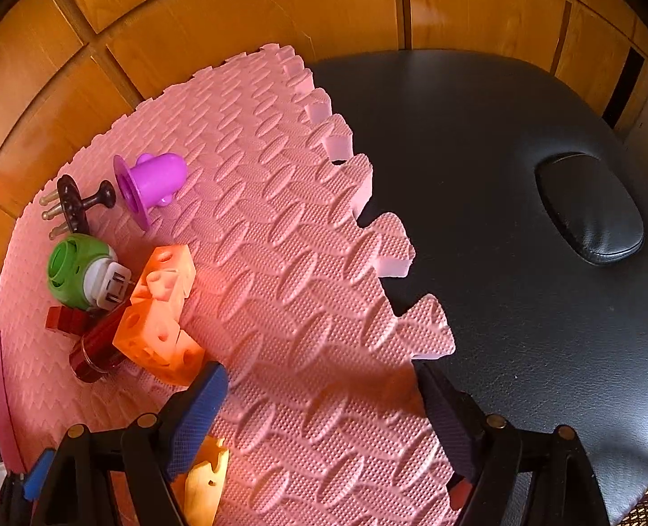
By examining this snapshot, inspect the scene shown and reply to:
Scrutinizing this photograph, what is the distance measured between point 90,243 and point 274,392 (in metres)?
0.144

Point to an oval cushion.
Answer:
(589,207)

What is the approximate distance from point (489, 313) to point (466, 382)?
0.123 ft

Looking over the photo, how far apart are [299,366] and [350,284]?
0.043 meters

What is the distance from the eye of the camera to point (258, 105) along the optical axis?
0.200 metres

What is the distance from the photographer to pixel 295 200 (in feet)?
0.493

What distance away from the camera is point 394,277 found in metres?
0.132

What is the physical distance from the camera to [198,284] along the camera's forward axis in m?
0.137

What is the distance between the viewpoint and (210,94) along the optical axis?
0.230 m

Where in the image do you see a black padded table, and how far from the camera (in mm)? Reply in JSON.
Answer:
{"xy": [506, 243], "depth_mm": 141}

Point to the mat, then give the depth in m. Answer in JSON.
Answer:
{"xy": [281, 243], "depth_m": 0.139}

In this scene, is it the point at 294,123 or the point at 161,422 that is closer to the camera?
the point at 161,422

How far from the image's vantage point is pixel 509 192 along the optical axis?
0.521ft

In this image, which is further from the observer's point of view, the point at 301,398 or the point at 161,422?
the point at 301,398

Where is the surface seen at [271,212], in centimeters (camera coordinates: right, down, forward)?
(-2.8, -2.8, 14.8)

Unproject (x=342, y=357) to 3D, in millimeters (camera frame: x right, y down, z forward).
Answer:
(8, 39, 111)

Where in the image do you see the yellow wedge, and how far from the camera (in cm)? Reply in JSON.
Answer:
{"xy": [205, 480], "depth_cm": 8.1}

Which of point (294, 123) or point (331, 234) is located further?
point (294, 123)

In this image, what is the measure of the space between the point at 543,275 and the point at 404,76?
220 mm

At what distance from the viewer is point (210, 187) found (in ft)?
0.545

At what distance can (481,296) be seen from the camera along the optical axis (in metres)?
0.125
